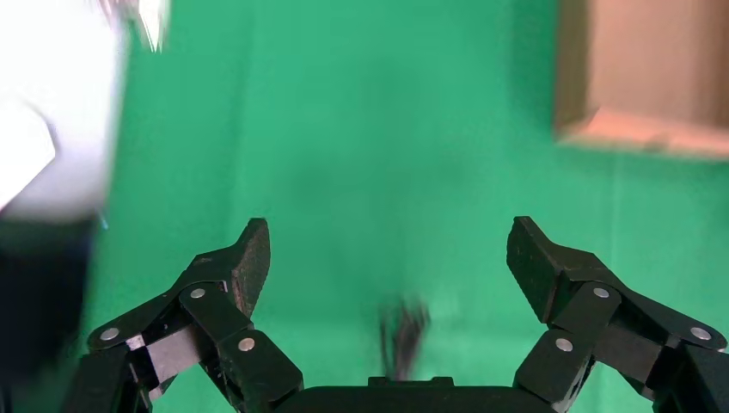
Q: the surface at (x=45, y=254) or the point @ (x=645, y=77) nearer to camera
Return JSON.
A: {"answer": "surface at (x=45, y=254)"}
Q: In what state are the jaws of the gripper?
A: Wide open
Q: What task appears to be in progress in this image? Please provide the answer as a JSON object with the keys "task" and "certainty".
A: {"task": "moving a gripper with nothing visibly held over a green work surface, possibly to pick up or place an object", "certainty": "low"}
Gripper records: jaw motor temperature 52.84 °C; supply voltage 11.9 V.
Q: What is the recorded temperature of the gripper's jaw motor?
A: The recorded jaw motor temperature is 52.84 °C.
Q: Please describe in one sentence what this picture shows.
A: A black two-fingered gripper is seen over a green surface, with a brown open box at the upper right and blurred white and black objects along the left side.
